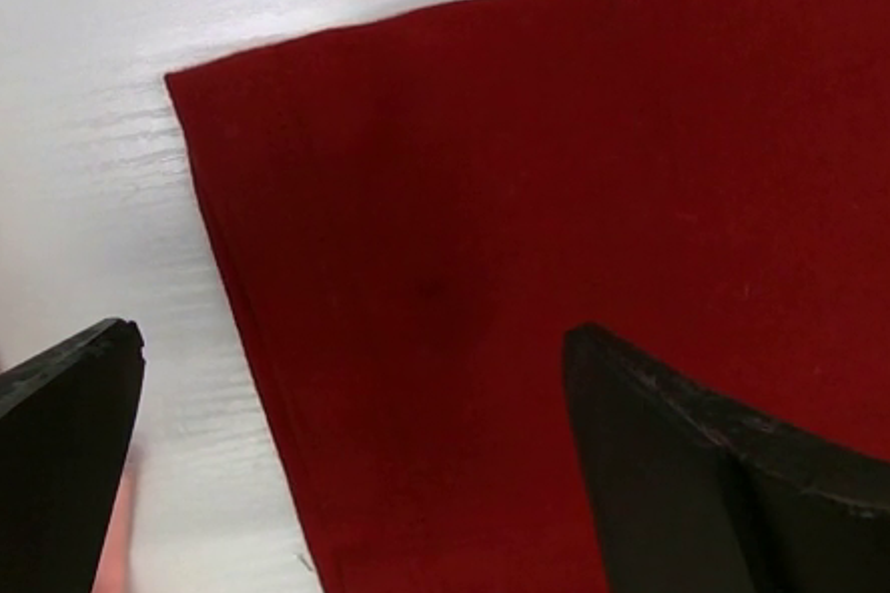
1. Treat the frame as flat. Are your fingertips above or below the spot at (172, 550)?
Above
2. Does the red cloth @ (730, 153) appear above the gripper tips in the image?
Yep
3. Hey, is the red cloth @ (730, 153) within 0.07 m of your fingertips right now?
Nope
